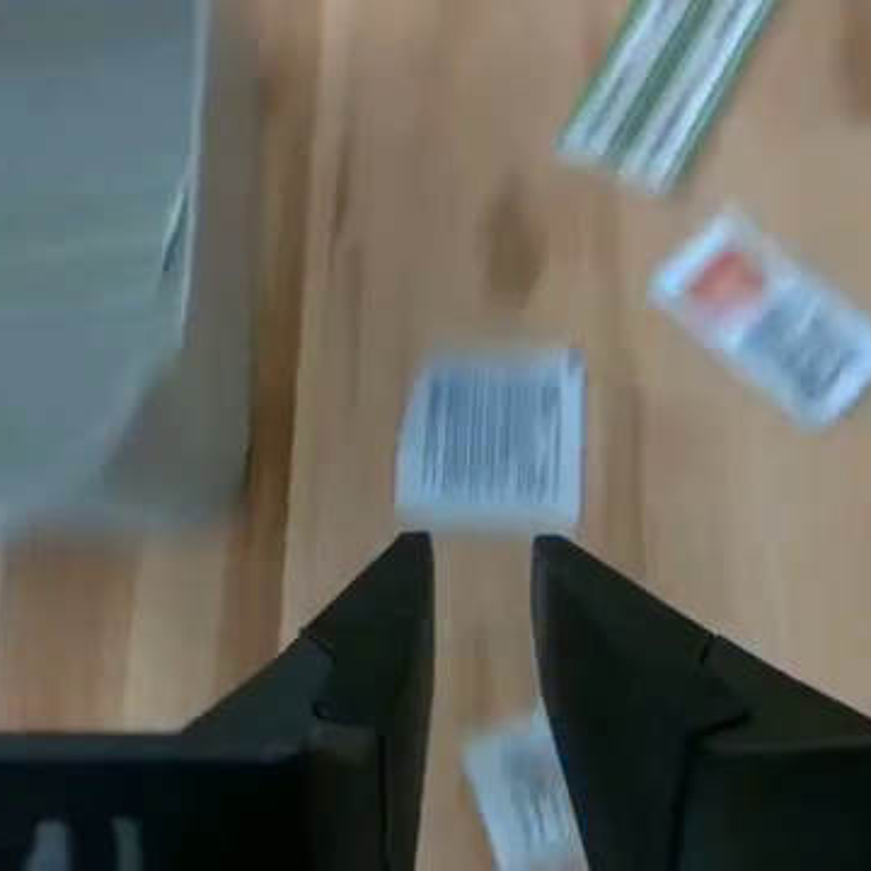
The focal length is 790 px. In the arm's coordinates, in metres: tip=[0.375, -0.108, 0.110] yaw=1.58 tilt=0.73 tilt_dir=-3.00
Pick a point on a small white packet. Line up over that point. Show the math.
Small white packet: at (748, 301)
Going straight down, the gripper lands at: (510, 655)
Offset right in the picture ≈ 0.071 m
Offset up in the picture ≈ 0.093 m
Picture right, in the arm's axes = (cos(yaw), sin(yaw)) = (cos(1.58), sin(1.58)) = (-0.009, 1.000)
Picture up, in the arm's axes = (-sin(yaw), cos(yaw)) = (-1.000, -0.009)
Move = offset right × picture right + offset up × picture up = 0.071 × (-0.009, 1.000) + 0.093 × (-1.000, -0.009) = (-0.094, 0.070) m
Goal = tip + move = (0.375, -0.108) + (-0.094, 0.070) = (0.281, -0.038) m
Distance to move = √((-0.094)² + 0.070²) = 0.117 m
Lined up before the move (within 0.02 m)? 0.117 ≥ 0.02, so no
